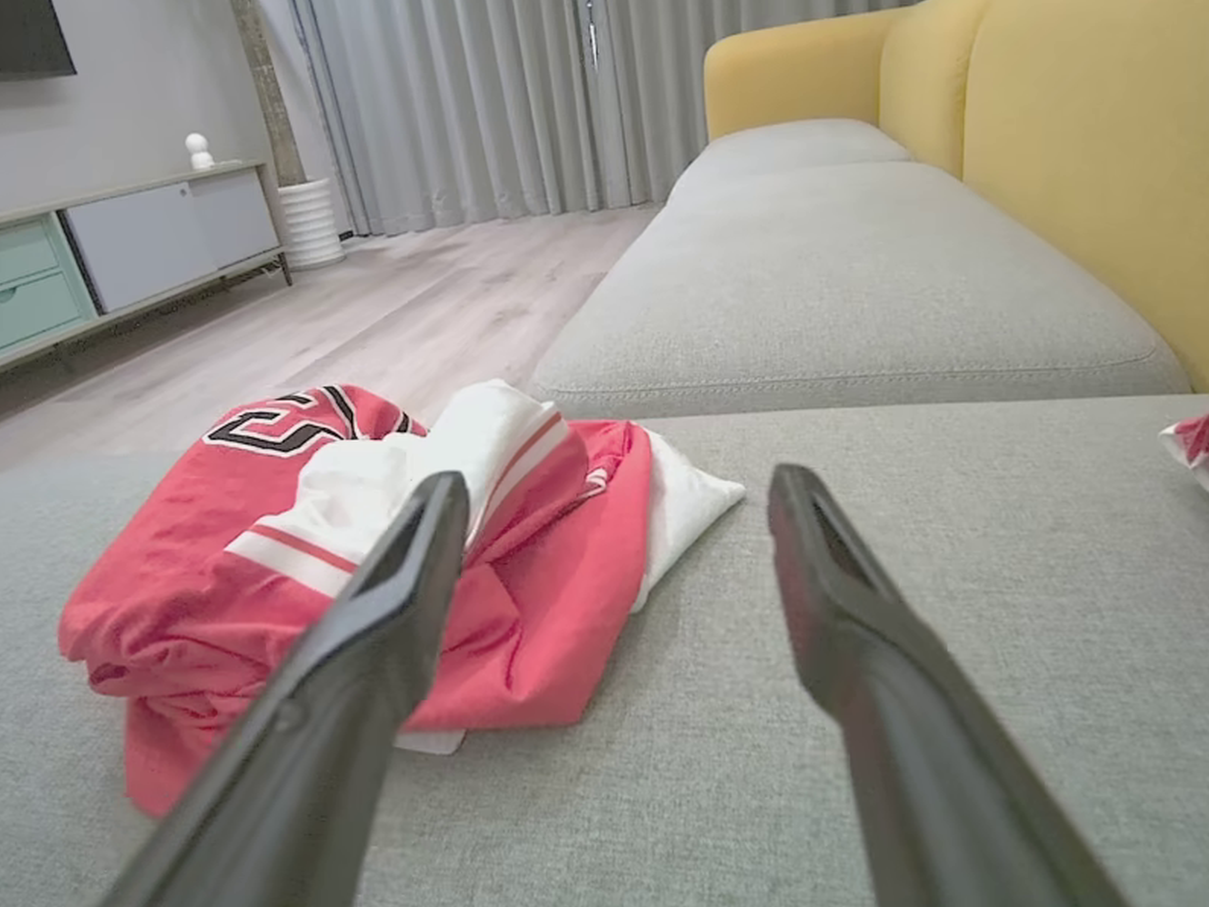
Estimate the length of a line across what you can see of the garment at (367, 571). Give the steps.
Physical size ≈ 27.4 cm
Edge pixels: (60, 639), (739, 490)
Size in the image = √((739 - 60)² + (639 - 490)²) = 695 px
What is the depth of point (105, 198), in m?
2.204
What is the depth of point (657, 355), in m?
0.673
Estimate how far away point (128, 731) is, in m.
0.262
